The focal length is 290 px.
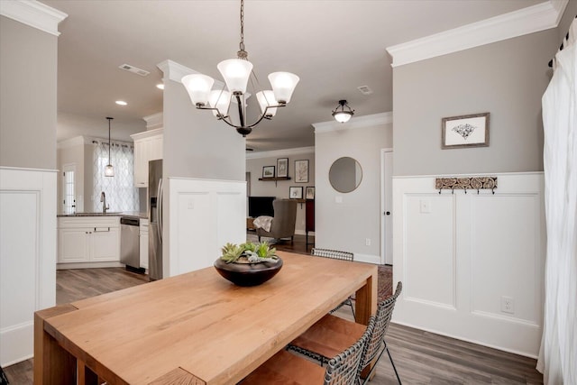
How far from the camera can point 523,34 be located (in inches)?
88.8

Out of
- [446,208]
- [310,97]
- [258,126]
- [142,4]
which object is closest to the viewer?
[142,4]

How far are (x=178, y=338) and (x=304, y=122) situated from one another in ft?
16.4

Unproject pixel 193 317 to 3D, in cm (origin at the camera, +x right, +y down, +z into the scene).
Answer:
(-37, 49, 112)

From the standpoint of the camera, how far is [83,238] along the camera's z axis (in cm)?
472

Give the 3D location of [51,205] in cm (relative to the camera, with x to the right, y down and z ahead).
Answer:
(-186, 10, 226)

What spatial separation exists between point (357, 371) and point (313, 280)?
0.55 metres

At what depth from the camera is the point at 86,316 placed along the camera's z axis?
1.12m

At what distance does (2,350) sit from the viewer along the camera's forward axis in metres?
2.02

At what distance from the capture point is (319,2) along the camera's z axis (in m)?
2.07

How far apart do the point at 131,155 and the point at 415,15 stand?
7.32m

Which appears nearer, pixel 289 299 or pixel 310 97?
pixel 289 299

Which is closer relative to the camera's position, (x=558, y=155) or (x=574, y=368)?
(x=574, y=368)

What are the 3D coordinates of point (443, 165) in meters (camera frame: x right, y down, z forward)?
(1.38, -0.24, 2.56)

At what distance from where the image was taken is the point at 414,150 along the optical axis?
2709 millimetres

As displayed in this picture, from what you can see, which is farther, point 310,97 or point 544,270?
point 310,97

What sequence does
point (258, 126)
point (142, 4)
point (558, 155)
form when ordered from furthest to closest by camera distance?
1. point (258, 126)
2. point (142, 4)
3. point (558, 155)

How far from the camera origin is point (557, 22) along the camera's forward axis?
2.12 m

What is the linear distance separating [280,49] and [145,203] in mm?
6326

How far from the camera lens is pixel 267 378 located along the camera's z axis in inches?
48.6

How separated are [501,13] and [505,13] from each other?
0.04 m

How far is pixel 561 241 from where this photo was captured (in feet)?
5.51

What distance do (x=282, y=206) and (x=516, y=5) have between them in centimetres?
481
